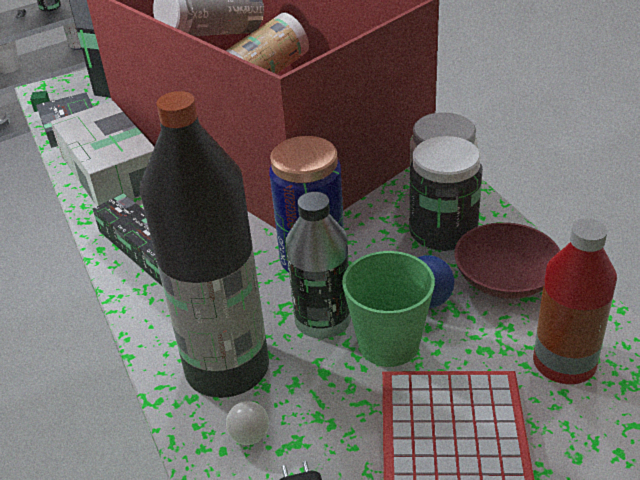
Please estimate how far the bottle near 318,269 lies from the box near 103,151. Use a full sentence. The estimated distance from the box near 103,151 to the bottle near 318,269 is 16.0 inches.
Quick sanity check: the cup near 388,292 more than 60 inches out from the camera? (yes/no) No.
What's the 3D distance the spot at 277,66 to the cup near 388,292? Use a full sentence. The vector from the spot at 277,66 to the cup near 388,292 has a length of 16.9 inches.
Of the box near 103,151 and the bottle near 318,269, which sits deeper in the scene? Use a full sentence. Between the box near 103,151 and the bottle near 318,269, the more distant from the lens is the box.
How far apart are the spot at 448,75 and the spot at 504,75 in real space, point to point? Use a full sentence. The spot at 504,75 lies at a distance from the spot at 448,75 of about 6.9 inches.
In this image, which is closer: the spot at 45,279 or the spot at 3,35? Use a full sentence. Of the spot at 45,279 and the spot at 3,35, nearest the camera position is the spot at 45,279.
Tell me if the spot at 277,66 is beyond 30 inches from the camera. (yes/no) Yes.
